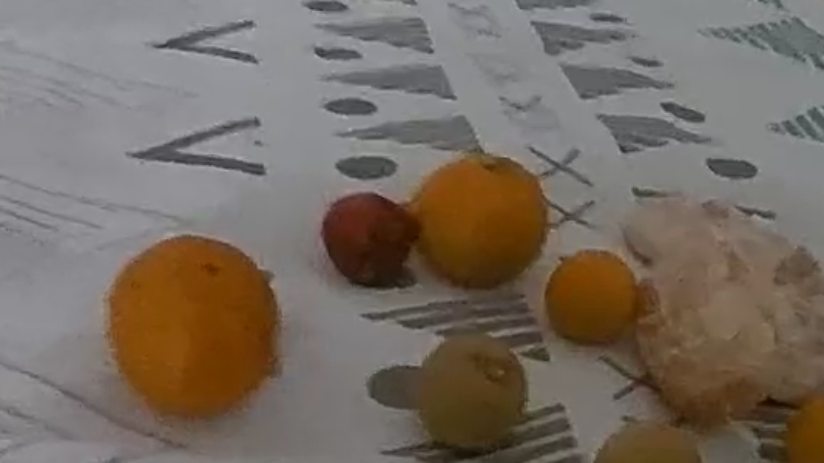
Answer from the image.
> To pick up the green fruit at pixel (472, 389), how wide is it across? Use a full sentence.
The physical width of the green fruit at pixel (472, 389) comes out to 2.5 cm.
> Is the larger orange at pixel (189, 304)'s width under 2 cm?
no
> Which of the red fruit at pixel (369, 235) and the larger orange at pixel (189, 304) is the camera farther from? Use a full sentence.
Of the two, the red fruit at pixel (369, 235) and the larger orange at pixel (189, 304), the farther is the red fruit.
